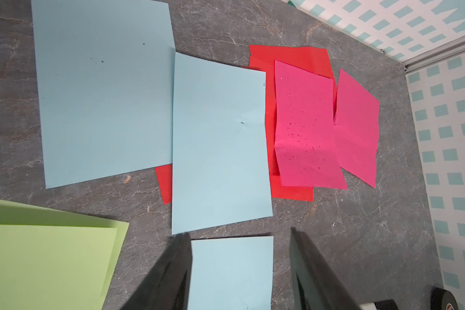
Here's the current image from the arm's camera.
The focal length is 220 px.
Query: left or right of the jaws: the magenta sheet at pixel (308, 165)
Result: right
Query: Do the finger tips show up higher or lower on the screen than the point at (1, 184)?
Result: lower
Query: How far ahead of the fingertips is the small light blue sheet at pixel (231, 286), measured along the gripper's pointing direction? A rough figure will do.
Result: 10 cm
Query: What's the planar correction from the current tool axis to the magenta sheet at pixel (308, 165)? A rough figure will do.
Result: right by 12 cm, down by 13 cm
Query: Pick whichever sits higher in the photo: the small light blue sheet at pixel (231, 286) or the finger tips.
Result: the finger tips
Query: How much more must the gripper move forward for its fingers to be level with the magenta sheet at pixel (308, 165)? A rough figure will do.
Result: 24 cm
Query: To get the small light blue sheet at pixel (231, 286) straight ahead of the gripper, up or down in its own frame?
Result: down
